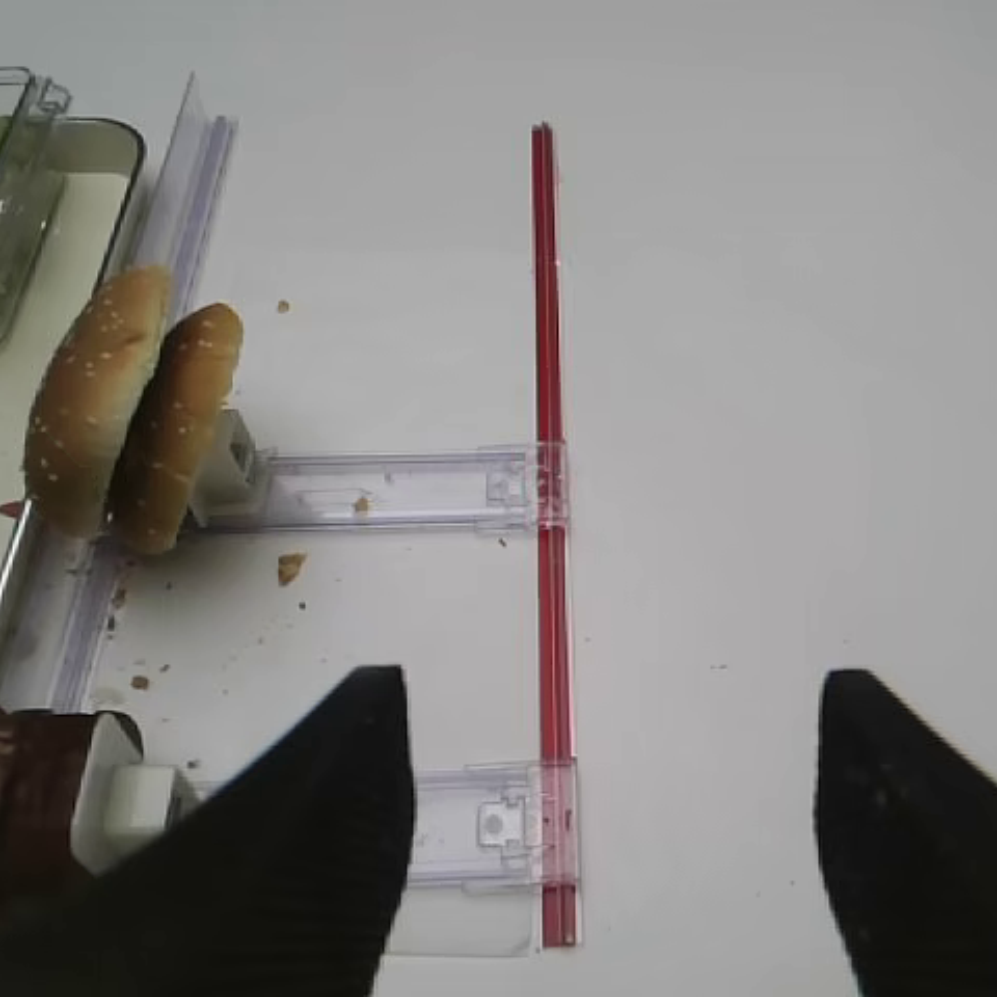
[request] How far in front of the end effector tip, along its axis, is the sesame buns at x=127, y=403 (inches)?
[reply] 5.9
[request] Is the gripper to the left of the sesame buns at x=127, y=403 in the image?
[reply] no
